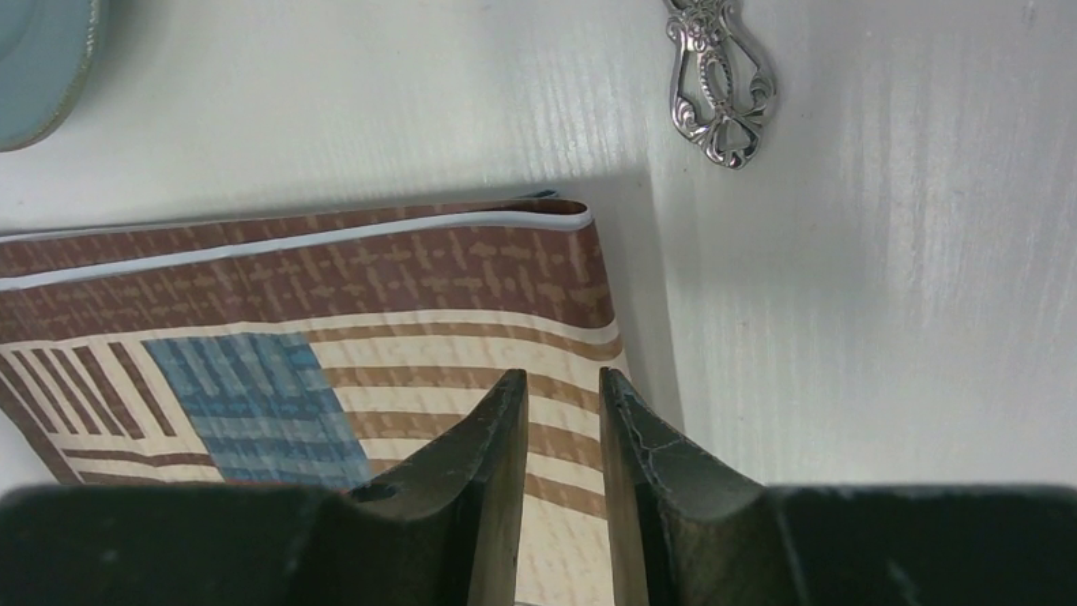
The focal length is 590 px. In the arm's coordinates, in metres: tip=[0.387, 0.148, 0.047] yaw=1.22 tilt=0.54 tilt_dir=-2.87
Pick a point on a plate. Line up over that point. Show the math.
Plate: pixel (46, 14)
Spot straight below the gripper: (586, 341)
Offset right in the picture ≈ -0.176 m
Offset up in the picture ≈ 0.083 m
Picture right, in the arm's axes = (cos(yaw), sin(yaw)) = (cos(1.22), sin(1.22)) = (0.344, 0.939)
Picture up, in the arm's axes = (-sin(yaw), cos(yaw)) = (-0.939, 0.344)
Move = offset right · picture right + offset up · picture up = -0.176 · (0.344, 0.939) + 0.083 · (-0.939, 0.344) = (-0.138, -0.137) m
Goal = tip + move = (0.387, 0.148) + (-0.138, -0.137) = (0.249, 0.011) m
Length of the move = √((-0.138)² + (-0.137)²) = 0.194 m
Lined up before moving (within 0.02 m)? 0.194 ≥ 0.02, so no
